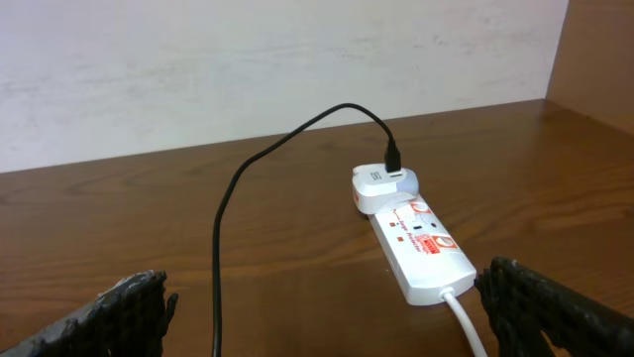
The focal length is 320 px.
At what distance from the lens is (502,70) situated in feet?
2.062

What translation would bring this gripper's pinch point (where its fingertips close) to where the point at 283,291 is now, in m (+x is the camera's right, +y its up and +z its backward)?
(-0.028, -0.073, -0.209)

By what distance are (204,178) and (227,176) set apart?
0.036 meters

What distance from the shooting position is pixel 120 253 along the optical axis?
372 millimetres

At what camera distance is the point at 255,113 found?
61.0 centimetres

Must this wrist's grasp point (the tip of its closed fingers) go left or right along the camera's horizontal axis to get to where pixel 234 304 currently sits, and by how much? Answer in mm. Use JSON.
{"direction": "left", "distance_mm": 74}

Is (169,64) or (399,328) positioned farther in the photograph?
(169,64)

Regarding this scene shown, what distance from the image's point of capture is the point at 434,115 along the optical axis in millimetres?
639

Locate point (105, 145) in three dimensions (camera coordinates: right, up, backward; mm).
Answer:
(-394, 59, -602)

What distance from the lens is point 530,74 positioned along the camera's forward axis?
638mm

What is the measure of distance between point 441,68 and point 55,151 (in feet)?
2.438

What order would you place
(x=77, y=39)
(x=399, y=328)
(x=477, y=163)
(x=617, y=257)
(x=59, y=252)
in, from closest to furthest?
1. (x=399, y=328)
2. (x=617, y=257)
3. (x=59, y=252)
4. (x=477, y=163)
5. (x=77, y=39)

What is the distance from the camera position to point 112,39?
52.0 cm

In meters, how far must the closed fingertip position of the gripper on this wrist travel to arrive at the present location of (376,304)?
0.210

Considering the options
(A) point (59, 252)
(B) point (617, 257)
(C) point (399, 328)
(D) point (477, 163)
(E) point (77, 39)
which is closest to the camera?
(C) point (399, 328)

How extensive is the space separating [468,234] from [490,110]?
0.389 m

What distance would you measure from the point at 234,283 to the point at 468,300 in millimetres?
217

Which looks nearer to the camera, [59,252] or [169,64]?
[59,252]

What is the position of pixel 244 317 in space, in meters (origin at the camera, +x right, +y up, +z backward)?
(-0.062, -0.125, -0.283)

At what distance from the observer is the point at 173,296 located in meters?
0.292

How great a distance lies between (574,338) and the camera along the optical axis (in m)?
0.061

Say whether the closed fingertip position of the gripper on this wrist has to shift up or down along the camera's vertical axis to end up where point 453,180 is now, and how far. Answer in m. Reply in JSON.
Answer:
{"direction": "up", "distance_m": 0.029}

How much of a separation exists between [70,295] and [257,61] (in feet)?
1.407

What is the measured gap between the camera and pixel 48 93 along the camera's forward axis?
0.546 meters

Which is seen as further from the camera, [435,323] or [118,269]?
[118,269]

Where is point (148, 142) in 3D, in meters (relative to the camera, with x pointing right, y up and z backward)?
(-0.316, 0.066, -0.609)

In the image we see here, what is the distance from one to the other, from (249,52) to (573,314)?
1.883 ft
